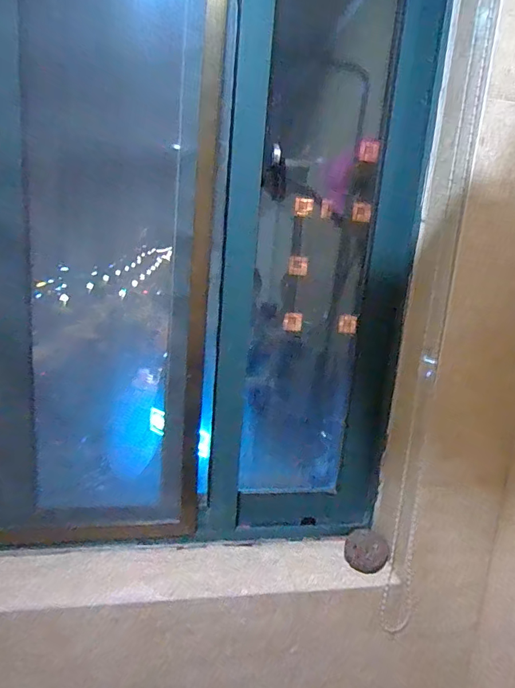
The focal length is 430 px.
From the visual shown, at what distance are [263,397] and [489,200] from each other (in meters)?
0.500

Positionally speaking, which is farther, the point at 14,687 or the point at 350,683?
the point at 350,683

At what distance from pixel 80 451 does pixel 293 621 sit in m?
0.480

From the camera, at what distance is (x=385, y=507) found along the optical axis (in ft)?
2.663

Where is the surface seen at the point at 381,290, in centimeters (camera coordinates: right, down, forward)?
(25.0, -10.9, 85.8)

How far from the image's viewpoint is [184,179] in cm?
70.8

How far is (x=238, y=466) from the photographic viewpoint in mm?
831

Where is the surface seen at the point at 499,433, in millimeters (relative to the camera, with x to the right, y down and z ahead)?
(402, 148, 715)

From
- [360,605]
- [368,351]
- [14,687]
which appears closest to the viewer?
[14,687]

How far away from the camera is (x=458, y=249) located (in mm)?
634

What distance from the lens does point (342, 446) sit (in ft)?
3.010

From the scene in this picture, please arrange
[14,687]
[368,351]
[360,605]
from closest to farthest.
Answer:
1. [14,687]
2. [360,605]
3. [368,351]

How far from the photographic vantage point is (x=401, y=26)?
26.89 inches

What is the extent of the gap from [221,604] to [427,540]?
366 mm

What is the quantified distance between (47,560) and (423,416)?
0.682 m

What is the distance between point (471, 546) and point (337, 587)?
25.2 cm

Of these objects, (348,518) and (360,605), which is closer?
(360,605)

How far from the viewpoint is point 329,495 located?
36.00 inches

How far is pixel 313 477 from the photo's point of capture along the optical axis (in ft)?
2.969

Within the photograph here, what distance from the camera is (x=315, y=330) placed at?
0.848m

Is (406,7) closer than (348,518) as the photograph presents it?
Yes

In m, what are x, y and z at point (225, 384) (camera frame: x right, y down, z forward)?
(-0.058, 0.074, 0.788)

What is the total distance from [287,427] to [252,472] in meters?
0.111
